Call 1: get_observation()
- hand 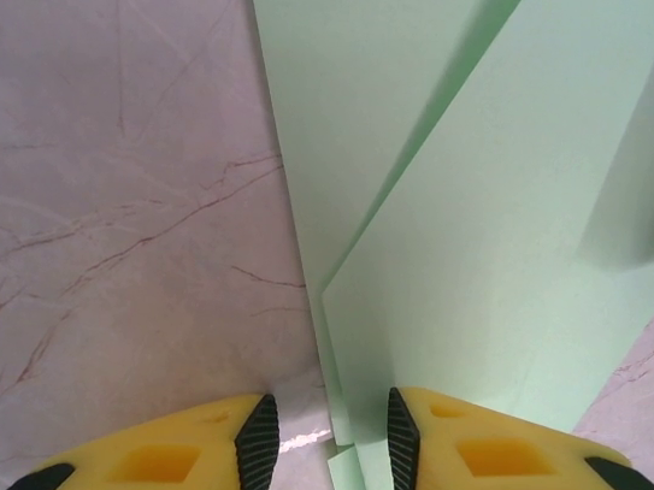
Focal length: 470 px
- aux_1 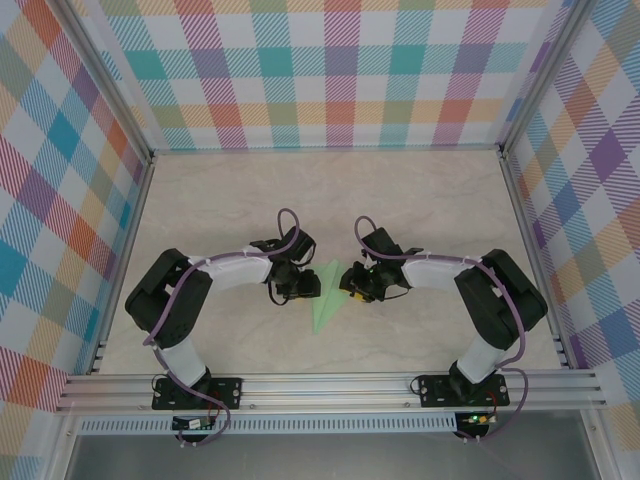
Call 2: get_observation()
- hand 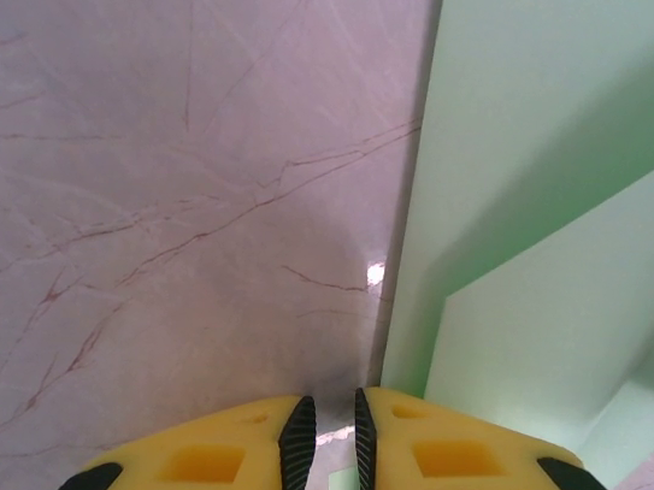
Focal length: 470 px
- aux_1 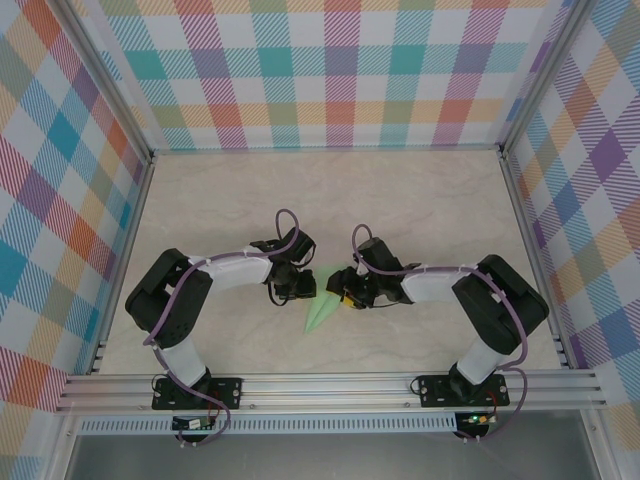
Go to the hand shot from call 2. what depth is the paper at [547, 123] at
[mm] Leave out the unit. 90
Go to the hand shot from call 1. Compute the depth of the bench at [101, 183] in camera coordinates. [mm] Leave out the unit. 66
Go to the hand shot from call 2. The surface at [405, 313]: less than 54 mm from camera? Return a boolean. False
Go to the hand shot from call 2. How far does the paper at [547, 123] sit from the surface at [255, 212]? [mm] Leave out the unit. 59
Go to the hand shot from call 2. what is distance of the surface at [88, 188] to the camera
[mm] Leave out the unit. 64
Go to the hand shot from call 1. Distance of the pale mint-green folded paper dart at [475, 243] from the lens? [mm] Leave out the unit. 96
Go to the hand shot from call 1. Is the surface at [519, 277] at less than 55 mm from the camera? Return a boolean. False
